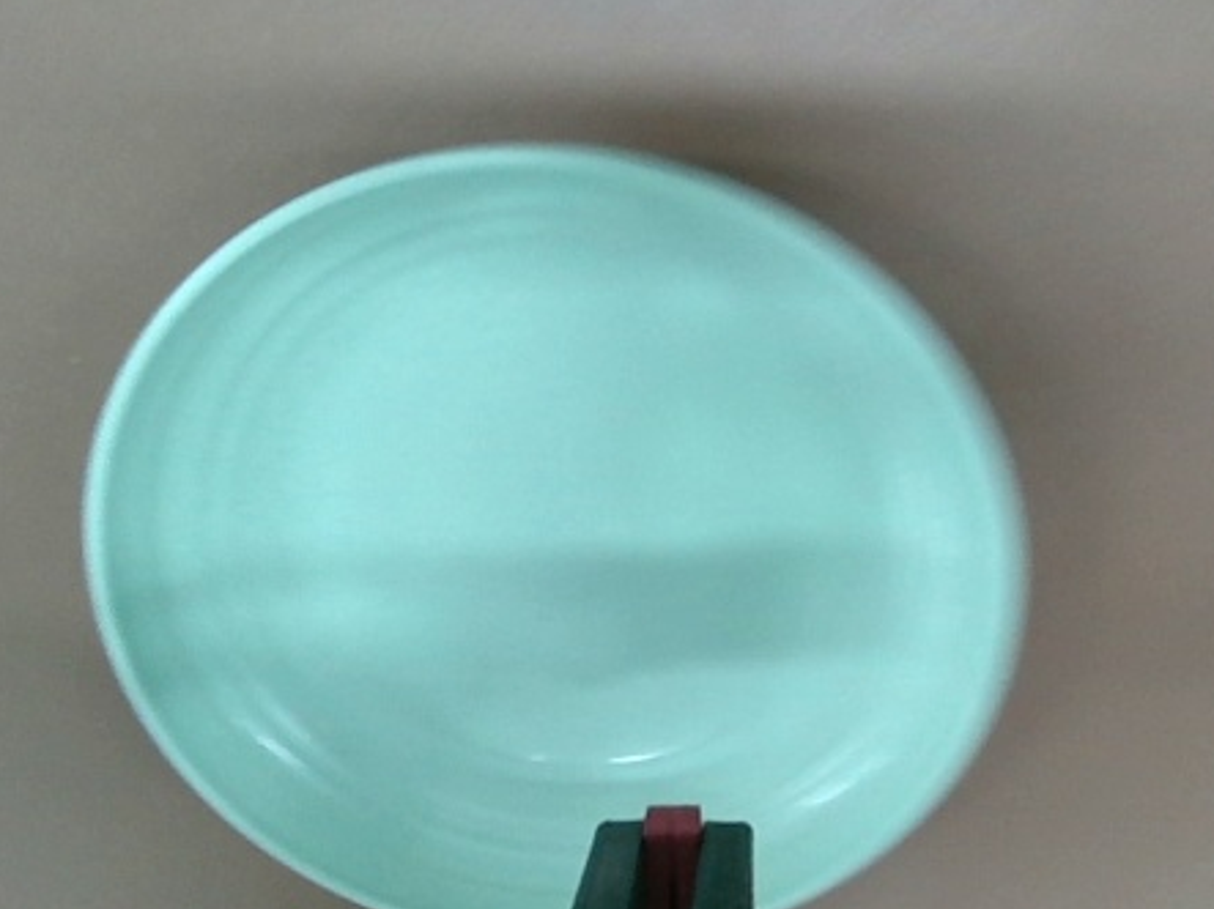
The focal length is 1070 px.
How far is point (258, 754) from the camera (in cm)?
25.1
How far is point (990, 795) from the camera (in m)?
0.283
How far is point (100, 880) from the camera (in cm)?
28.8
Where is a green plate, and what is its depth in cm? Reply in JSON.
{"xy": [538, 529], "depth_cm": 24.3}
